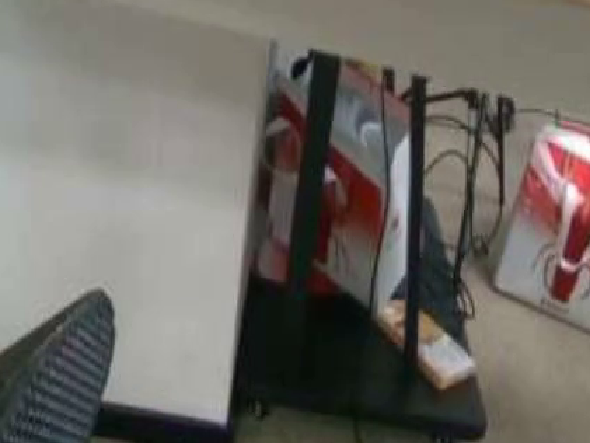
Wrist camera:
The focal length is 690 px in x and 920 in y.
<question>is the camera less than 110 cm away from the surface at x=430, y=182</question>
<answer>No</answer>
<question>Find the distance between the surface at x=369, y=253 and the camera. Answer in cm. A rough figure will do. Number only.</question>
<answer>115</answer>
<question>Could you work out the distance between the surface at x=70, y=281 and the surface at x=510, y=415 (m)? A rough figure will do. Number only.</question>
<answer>0.80</answer>
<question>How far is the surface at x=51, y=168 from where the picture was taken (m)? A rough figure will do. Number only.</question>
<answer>0.90</answer>
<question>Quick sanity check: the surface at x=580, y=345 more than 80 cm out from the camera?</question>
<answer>Yes</answer>
